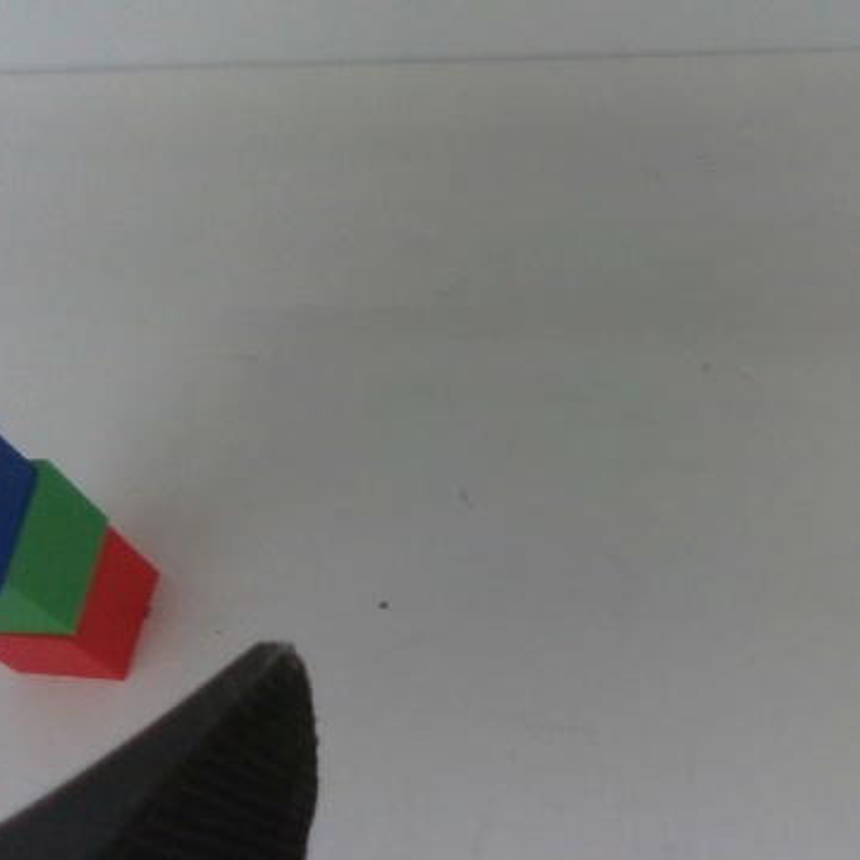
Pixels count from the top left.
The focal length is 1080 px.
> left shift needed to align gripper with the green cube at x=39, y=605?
Yep.
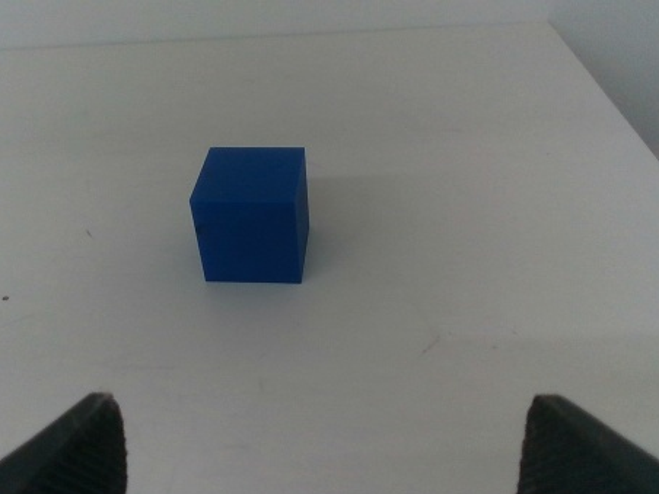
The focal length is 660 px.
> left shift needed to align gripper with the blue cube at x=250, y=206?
Yep.
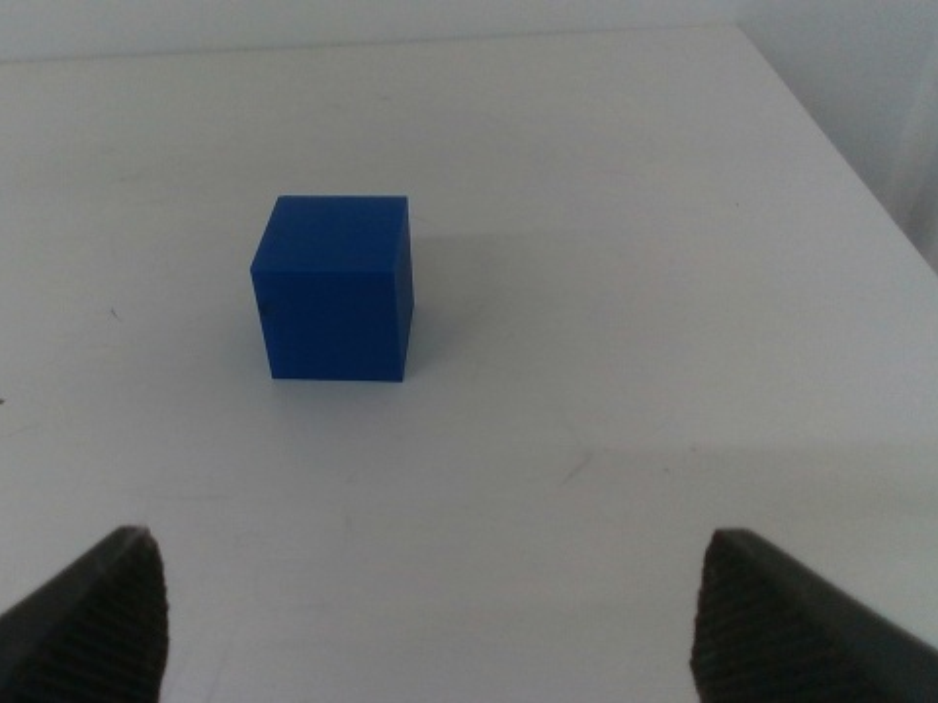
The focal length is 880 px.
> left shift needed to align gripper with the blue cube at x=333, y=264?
Yep.
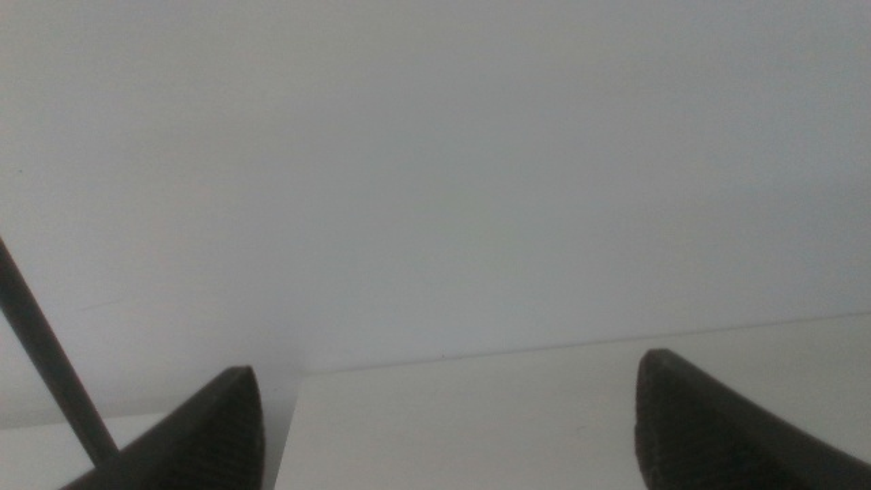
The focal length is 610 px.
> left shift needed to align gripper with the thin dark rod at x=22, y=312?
Yep.
